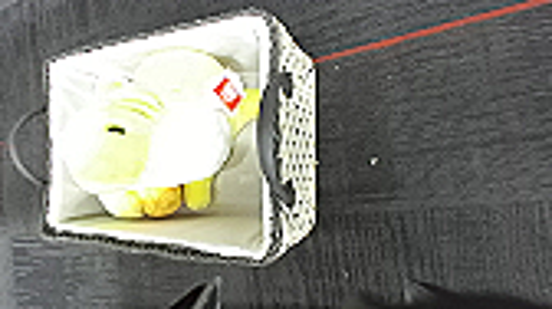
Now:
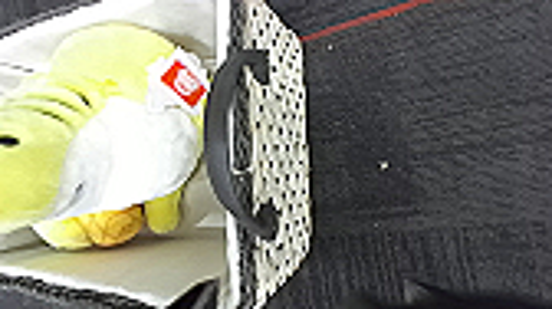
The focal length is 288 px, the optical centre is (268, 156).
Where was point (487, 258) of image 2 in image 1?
[447, 232]
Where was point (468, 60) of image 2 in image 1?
[439, 84]
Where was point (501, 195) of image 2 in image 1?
[458, 185]
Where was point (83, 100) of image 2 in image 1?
[158, 103]
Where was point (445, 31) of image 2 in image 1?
[423, 61]
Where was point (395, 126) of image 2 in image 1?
[383, 131]
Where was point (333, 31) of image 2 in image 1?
[339, 55]
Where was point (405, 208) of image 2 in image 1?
[389, 194]
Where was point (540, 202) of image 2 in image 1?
[485, 190]
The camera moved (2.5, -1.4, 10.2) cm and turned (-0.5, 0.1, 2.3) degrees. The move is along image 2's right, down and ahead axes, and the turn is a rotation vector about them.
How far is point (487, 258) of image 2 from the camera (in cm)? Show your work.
Match in image 1: (447, 232)
Lens distortion: small
Corrected for the turn = (447, 232) rotated by (0.5, -0.1, -2.3) degrees = (449, 222)
Shift in x = 449 - 487 = -38 px
Pixels from centre = 449 - 268 = 181 px
Depth = (focal length * move right - pixels from centre * move ahead) / shift = (288 * 2.5 - 181 * 10.2) / (-38) = (720 - 1846.2) / (-38) = -1126.2 / (-38) = 29.6 cm
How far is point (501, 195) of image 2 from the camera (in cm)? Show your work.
Match in image 1: (458, 185)
Lens distortion: small
Corrected for the turn = (458, 185) rotated by (0.5, -0.1, -2.3) degrees = (458, 175)
Shift in x = 458 - 501 = -43 px
Pixels from centre = 458 - 268 = 190 px
Depth = (focal length * move right - pixels from centre * move ahead) / shift = (288 * 2.5 - 190 * 10.2) / (-43) = (720 - 1938) / (-43) = -1218 / (-43) = 28.3 cm
